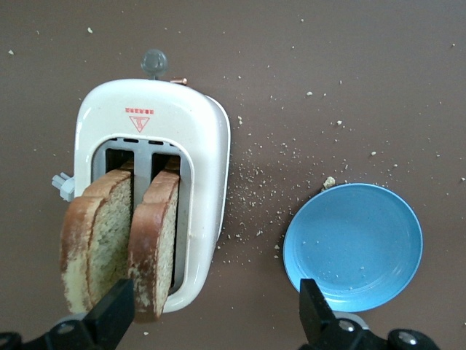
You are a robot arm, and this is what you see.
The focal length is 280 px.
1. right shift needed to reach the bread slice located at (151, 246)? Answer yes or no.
No
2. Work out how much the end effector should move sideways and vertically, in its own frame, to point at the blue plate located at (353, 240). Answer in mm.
Move 185 mm right and 52 mm down.
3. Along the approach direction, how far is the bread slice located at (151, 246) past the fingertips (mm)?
20 mm or so.
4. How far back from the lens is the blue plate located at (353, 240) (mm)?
Estimated at 418 mm.
